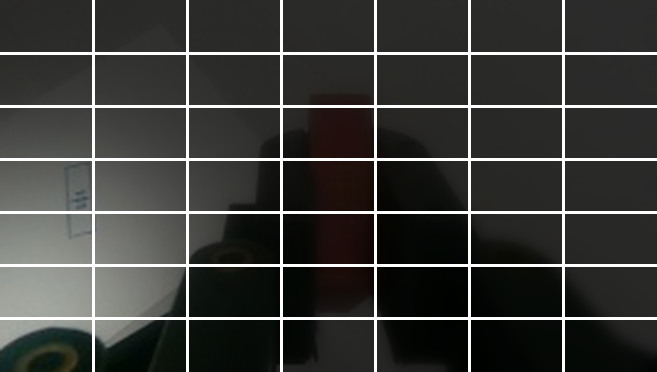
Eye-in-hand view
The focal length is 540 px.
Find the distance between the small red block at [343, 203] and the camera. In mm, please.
92 millimeters.

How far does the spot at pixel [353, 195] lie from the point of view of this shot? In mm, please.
93 millimeters.

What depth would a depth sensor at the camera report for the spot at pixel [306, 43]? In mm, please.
224 millimeters.

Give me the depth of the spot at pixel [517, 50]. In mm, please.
219 millimeters.

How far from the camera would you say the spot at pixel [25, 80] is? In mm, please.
219 millimeters.

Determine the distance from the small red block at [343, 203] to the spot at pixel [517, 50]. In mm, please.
158 millimeters.

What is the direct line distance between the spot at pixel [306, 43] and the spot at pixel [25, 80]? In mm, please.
123 millimeters.

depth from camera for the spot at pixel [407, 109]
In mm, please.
208 millimeters.

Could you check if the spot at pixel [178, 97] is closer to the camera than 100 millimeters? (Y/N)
N.

